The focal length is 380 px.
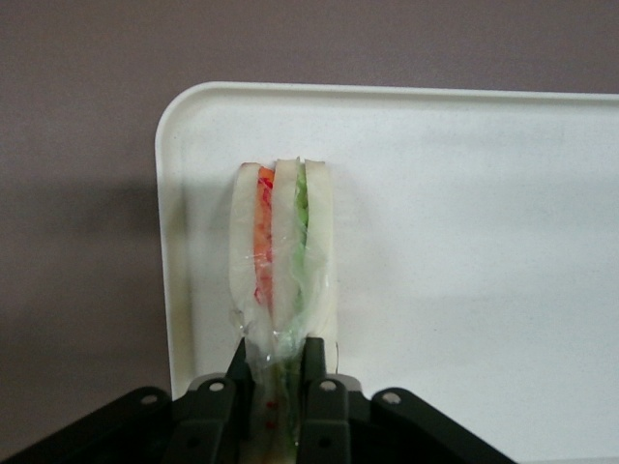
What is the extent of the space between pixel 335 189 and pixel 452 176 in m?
0.07

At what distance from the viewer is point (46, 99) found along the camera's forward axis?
196 mm

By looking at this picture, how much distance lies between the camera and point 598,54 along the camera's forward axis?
0.21 m

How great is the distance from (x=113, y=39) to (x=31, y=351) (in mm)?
184

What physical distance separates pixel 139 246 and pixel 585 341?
0.957ft

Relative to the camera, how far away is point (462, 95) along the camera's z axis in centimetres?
21.0

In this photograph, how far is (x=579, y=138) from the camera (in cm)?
22.3

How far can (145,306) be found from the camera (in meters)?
0.22

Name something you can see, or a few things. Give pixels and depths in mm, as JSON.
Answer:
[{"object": "sandwich", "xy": [280, 251], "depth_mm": 151}, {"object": "tray floor", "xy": [464, 242], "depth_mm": 229}]

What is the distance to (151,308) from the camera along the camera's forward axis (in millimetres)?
222

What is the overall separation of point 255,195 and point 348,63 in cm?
9.7

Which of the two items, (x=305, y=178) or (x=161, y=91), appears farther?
(x=161, y=91)

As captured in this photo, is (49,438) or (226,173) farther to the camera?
(226,173)

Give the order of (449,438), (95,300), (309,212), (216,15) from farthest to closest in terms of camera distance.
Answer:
(95,300) > (216,15) > (309,212) > (449,438)

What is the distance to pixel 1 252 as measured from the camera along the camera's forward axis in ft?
0.69

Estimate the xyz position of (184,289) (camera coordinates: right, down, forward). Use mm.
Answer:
(-75, 31, 219)

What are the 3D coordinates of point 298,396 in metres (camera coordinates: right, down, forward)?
(-0.005, 0.058, 0.135)

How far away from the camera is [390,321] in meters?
0.23
